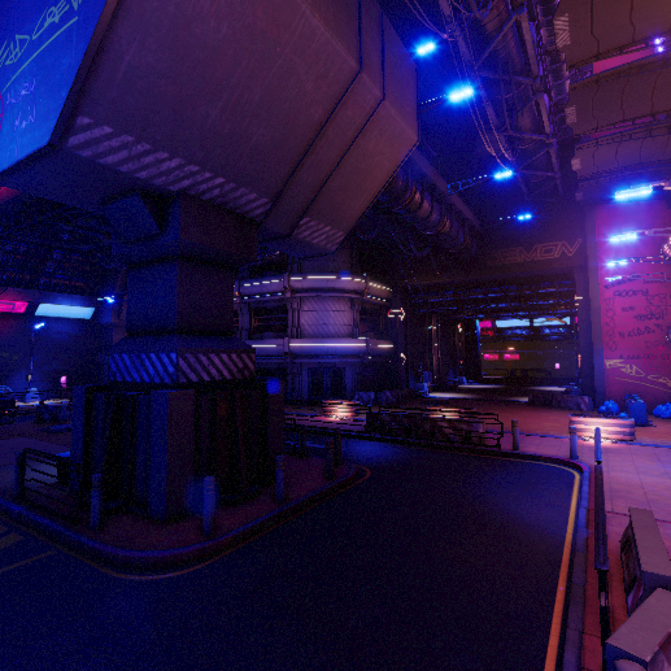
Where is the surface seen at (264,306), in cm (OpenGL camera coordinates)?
(-565, 225, -3203)

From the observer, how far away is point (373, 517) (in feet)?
31.4

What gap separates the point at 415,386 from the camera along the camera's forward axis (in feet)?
121

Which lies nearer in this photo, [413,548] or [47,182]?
[413,548]

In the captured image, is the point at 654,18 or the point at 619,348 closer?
the point at 654,18

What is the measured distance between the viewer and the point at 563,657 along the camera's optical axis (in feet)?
16.4

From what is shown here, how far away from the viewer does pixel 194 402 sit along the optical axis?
30.4 feet

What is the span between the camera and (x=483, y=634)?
18.6 ft

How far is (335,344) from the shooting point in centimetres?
2893

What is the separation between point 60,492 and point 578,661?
36.8 ft

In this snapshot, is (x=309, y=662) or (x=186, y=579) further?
(x=186, y=579)

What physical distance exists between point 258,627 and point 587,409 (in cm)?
2570

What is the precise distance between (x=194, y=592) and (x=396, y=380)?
95.6 ft

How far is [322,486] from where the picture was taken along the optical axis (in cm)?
1116

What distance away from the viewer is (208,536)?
26.2ft

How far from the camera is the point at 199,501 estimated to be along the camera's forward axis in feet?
31.3

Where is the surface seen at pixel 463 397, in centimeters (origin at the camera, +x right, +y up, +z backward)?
(1001, -487, -3351)

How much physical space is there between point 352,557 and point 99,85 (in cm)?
970

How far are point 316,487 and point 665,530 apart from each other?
7.38 meters

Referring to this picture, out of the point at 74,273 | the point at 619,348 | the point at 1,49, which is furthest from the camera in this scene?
the point at 74,273

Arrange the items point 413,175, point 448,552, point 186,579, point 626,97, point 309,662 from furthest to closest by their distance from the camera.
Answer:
point 413,175 → point 626,97 → point 448,552 → point 186,579 → point 309,662

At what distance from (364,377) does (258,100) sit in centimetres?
2516

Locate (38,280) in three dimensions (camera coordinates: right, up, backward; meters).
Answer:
(-24.03, 4.41, -32.12)
